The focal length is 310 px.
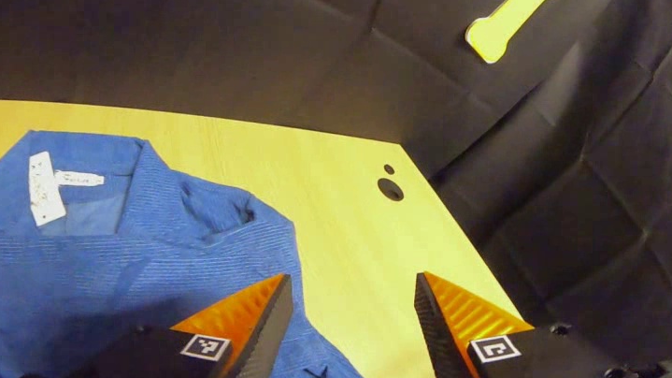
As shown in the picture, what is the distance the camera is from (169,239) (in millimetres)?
234

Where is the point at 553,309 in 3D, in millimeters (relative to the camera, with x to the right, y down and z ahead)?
(684, 450, 696)

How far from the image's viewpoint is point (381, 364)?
0.856 feet

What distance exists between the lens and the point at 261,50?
318mm

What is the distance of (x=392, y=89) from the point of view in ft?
1.545

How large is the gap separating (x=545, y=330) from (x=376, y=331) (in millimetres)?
253

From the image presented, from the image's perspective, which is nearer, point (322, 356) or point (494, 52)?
point (322, 356)

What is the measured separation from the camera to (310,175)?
16.98 inches

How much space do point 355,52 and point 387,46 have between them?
50mm

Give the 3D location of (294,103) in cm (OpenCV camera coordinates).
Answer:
(-6.3, -14.4, 42.7)

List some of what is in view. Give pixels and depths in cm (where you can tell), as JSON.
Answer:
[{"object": "white label", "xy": [43, 187]}, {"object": "bare table", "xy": [335, 206], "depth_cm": 41.4}]

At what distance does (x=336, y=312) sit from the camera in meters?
0.289

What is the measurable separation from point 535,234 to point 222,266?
2.722ft

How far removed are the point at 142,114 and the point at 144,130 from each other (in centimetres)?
3.4

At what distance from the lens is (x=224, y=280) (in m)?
0.237

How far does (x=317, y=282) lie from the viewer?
1.008 ft

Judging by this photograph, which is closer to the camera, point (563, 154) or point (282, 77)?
point (282, 77)

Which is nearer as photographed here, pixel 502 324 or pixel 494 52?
pixel 502 324
